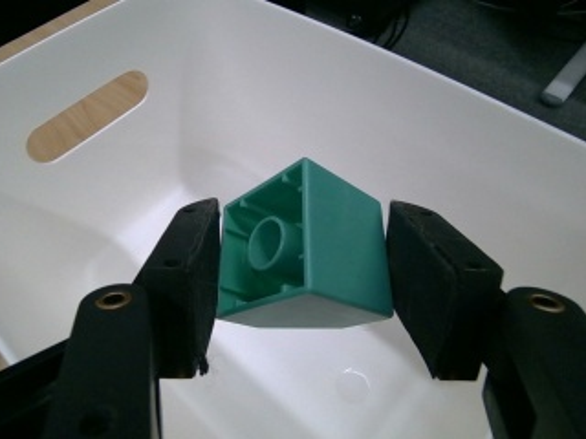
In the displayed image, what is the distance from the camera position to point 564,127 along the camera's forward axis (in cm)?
128.5

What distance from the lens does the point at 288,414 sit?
0.757 ft

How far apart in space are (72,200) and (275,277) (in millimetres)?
203

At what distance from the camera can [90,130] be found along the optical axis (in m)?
0.36

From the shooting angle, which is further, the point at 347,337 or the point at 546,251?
the point at 347,337

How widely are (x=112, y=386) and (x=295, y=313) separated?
0.05 m

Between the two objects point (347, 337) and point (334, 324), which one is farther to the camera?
point (347, 337)

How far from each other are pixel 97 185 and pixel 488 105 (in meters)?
0.23

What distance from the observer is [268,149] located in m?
0.28

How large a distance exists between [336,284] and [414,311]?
0.02 meters

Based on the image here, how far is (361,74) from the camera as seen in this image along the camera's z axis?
19.6 cm

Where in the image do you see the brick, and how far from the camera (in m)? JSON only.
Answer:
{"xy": [321, 246], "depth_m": 0.090}

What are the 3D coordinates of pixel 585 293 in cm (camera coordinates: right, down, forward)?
(11.1, 2.8, 15.7)

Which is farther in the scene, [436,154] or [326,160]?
[326,160]

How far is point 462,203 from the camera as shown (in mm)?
204

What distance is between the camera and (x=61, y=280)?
0.25m

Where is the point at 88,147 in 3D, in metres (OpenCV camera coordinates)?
(-0.126, -0.045, 0.237)

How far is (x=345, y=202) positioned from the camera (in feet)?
0.34
